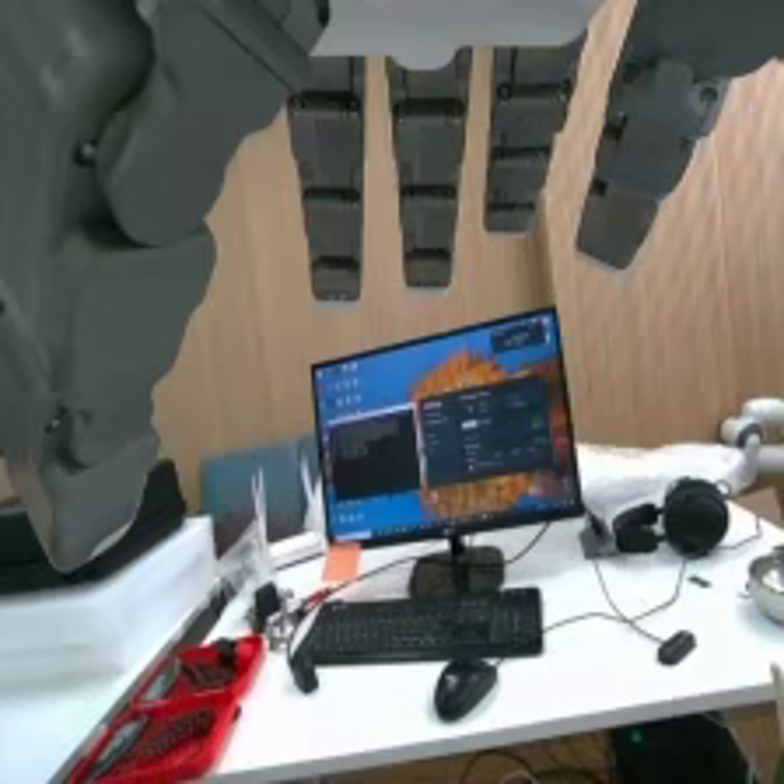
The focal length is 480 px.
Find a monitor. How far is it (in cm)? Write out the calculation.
Location: (460, 435)
Edges: (325, 455), (567, 424)
Size in the image = sqrt((567 - 325)^2 + (455 - 424)^2) = 244 px
True size: about 52.4 cm
Depth = focal length * true size / size in the image = 480 * 52.4 / 244 = 103.1 cm
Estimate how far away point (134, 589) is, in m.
1.03
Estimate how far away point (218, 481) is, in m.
2.65
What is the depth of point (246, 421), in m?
2.85
